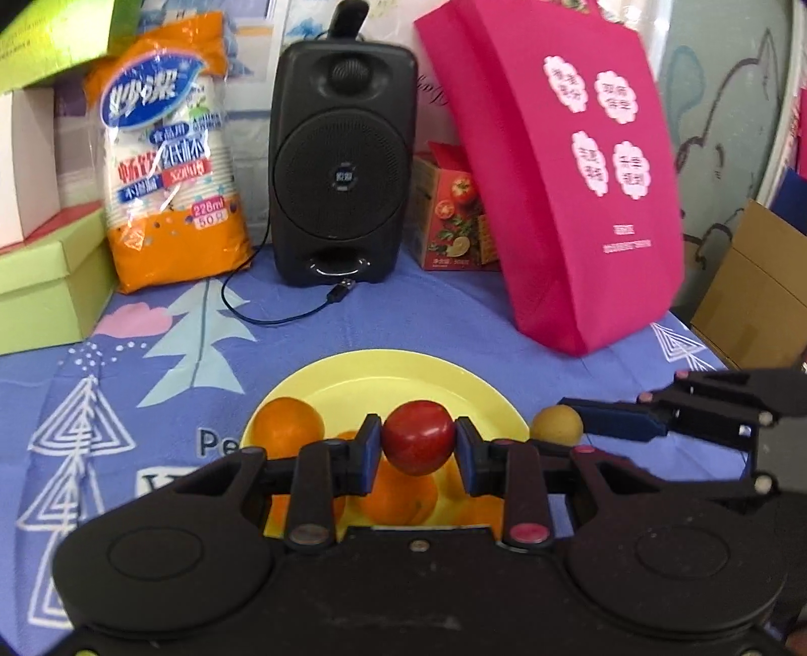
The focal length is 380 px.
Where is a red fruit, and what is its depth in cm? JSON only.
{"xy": [417, 437], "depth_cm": 13.2}
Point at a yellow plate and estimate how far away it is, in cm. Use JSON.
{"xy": [404, 373], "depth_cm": 27.2}
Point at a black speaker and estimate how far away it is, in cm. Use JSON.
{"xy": [341, 161], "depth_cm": 28.2}
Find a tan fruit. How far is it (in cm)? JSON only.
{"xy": [558, 424], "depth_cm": 15.8}
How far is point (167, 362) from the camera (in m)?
0.242
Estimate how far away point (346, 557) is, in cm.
5.5
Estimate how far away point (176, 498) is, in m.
0.063
